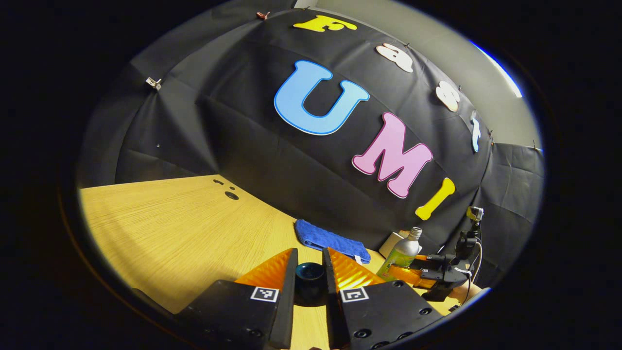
Input: Estimate the real-world distance between point (366, 160) and point (402, 193).
Output: 27.0 cm.
Input: I want to know how far the dark teacup lid at (309, 277) is from the camera.
Output: 10.0 cm.
Input: distance from camera to point (377, 157)?
Output: 63.4 cm.
Input: In this image, which is closer: point (344, 282) or point (402, 193)?
Output: Point (344, 282).
